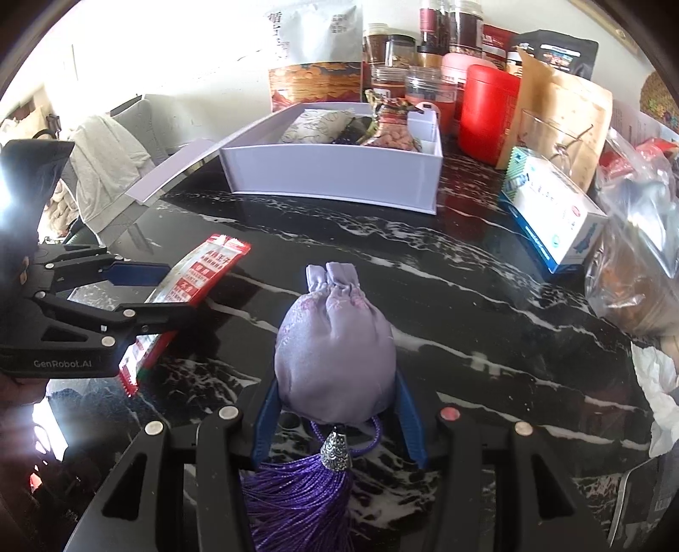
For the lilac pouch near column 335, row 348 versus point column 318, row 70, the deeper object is point column 318, row 70.
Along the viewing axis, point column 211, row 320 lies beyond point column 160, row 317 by 43 mm.
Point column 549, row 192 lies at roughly 164 mm from the camera.
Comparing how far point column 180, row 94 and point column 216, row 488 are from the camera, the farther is point column 180, row 94.
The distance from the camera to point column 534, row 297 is 166 mm.
